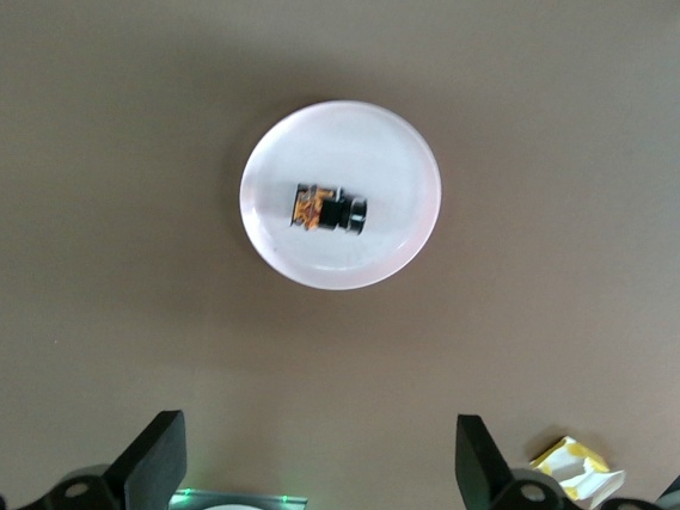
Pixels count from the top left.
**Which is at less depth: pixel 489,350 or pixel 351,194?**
pixel 351,194

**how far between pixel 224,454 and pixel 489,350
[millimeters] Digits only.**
363

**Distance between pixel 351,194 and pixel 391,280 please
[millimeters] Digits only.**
109

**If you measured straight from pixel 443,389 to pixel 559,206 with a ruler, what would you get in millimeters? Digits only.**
263

